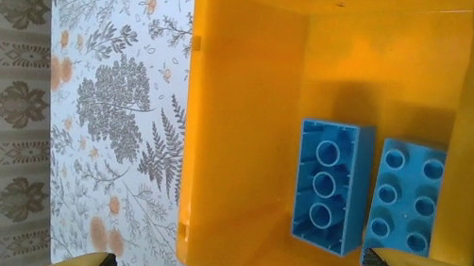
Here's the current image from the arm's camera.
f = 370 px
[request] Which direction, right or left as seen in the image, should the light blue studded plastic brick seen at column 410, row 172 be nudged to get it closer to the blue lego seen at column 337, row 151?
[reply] left
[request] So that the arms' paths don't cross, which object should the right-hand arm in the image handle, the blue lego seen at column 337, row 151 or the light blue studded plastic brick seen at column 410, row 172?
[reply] the light blue studded plastic brick
